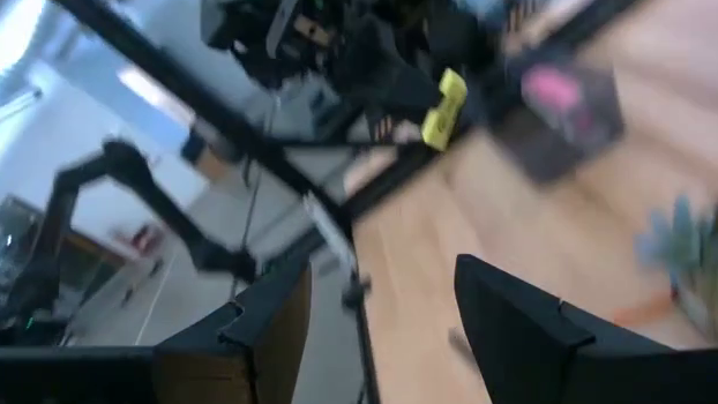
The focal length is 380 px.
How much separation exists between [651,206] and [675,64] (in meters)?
0.207

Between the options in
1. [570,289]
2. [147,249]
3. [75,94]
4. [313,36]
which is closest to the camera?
[313,36]

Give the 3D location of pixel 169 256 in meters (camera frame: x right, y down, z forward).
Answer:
(-2.493, 0.720, 4.852)

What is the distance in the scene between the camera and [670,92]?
0.437 metres

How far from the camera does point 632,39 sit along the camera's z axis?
1.730ft

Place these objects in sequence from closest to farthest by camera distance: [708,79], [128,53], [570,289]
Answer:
[570,289]
[708,79]
[128,53]

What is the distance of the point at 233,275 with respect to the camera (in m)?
0.785

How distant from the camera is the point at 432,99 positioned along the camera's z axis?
25.3 cm

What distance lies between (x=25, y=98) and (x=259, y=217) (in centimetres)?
310.6

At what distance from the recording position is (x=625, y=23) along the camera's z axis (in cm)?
55.7

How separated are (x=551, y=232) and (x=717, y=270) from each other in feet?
0.617

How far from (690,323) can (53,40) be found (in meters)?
5.600

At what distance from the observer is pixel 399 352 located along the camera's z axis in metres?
0.475

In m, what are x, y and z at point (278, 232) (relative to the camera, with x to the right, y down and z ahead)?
(-0.673, 0.257, 3.134)

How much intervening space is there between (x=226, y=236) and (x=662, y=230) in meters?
3.988

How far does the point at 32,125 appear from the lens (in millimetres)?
4225

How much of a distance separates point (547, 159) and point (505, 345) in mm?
460

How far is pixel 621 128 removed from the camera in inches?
17.74

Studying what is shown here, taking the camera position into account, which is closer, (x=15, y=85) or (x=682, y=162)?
(x=682, y=162)

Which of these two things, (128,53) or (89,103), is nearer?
(128,53)

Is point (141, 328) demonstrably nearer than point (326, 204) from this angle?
No

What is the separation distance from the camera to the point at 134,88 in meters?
4.497

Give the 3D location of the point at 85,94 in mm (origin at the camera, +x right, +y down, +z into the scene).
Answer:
(-3223, -1275, 4342)
